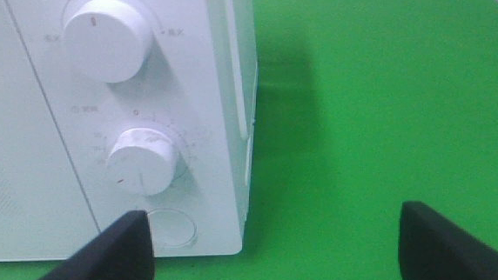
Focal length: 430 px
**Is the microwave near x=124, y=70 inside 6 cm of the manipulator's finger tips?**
No.

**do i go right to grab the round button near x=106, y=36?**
No.

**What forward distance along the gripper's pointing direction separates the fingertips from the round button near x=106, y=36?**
Around 99 mm forward.

